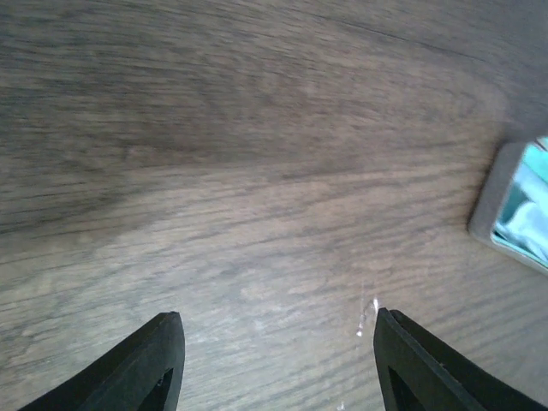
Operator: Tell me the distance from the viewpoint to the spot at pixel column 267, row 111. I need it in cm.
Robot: ~13.9 cm
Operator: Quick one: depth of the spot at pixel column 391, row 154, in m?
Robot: ~0.174 m
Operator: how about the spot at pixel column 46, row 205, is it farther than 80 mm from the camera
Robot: yes
